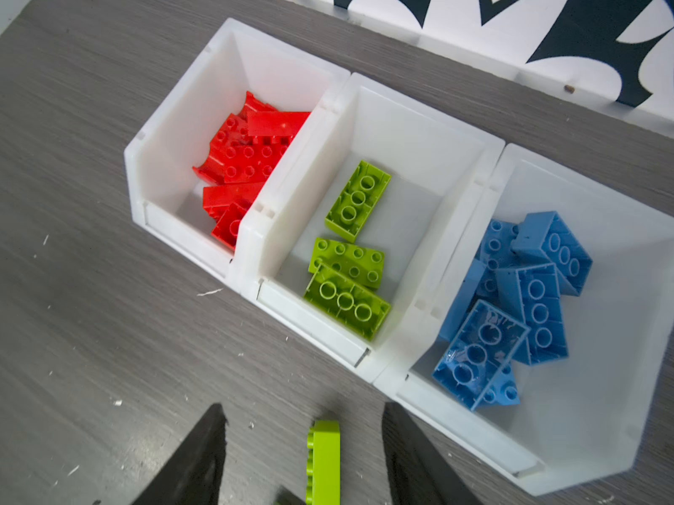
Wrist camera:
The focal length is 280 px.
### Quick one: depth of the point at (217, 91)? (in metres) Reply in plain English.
From where the picture was taken, the point at (217, 91) is about 0.247 m away.

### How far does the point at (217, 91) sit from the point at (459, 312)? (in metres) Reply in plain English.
The actual distance between the point at (459, 312) and the point at (217, 91) is close to 0.268 m.

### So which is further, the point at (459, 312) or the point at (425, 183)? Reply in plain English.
As for the point at (459, 312) and the point at (425, 183), the farther away is the point at (425, 183).

